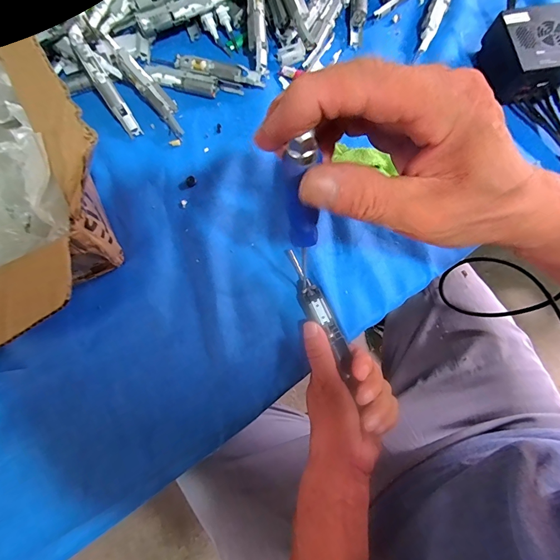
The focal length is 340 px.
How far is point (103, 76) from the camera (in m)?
0.356
